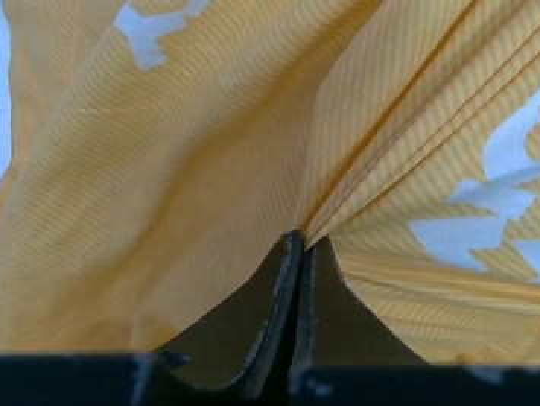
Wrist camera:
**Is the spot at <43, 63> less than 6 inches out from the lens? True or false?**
False.

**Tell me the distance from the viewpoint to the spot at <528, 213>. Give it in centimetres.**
About 16.3 centimetres.

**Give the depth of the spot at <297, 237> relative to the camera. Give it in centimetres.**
About 13.8 centimetres.

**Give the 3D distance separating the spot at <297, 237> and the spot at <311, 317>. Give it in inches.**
About 1.9 inches.

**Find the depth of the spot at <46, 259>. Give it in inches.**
About 9.6 inches.

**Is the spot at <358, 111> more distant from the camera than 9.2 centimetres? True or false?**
True.

